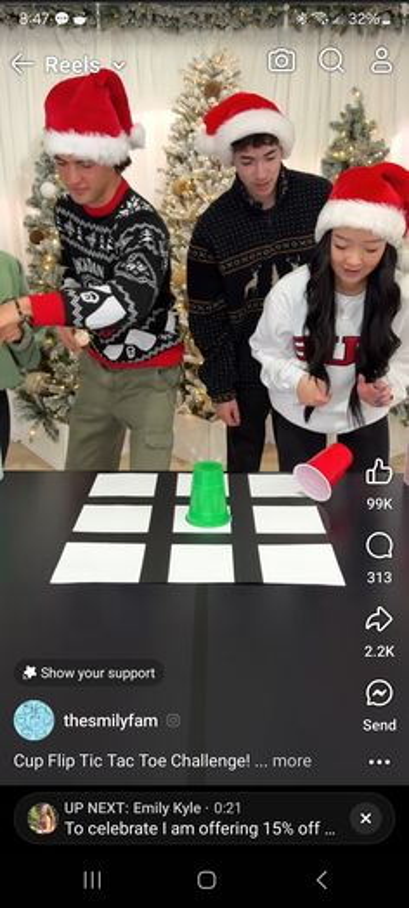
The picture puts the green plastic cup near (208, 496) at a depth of 2.35 m.
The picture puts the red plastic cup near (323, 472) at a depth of 2.44 m.
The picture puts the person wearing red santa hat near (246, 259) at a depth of 3.16 m.
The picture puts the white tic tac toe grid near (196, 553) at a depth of 2.24 m.
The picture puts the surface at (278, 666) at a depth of 1.88 m.
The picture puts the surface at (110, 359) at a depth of 3.14 m.
